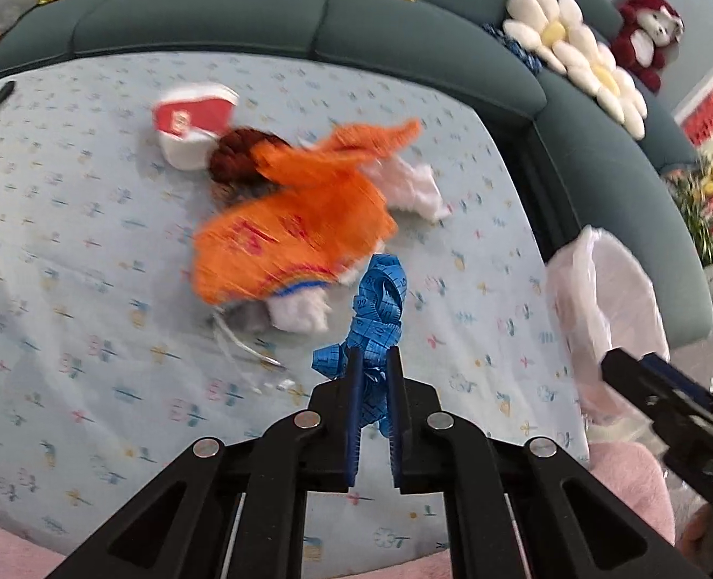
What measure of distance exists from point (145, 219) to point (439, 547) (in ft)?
1.12

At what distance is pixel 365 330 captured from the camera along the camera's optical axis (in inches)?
5.24

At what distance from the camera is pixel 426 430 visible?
0.239 feet

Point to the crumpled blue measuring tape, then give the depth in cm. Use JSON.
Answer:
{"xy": [381, 297], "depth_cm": 13.9}

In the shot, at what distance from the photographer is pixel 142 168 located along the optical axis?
0.809 ft

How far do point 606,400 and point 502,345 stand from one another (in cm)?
15.0

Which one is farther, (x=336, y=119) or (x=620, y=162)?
(x=620, y=162)

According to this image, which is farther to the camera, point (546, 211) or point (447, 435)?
point (546, 211)

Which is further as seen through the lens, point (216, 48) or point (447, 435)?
point (216, 48)

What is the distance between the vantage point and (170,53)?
0.33m

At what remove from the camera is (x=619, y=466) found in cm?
21.0

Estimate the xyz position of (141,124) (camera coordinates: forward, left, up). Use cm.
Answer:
(26.5, 23.2, 16.9)

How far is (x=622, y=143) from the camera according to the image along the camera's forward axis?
0.74 metres

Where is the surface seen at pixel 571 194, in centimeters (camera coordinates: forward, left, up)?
(67.9, -53.6, 23.3)

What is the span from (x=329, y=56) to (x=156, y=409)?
0.79 metres

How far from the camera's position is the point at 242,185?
9.65 inches

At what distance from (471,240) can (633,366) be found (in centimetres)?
22.4

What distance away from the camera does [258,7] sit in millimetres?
556
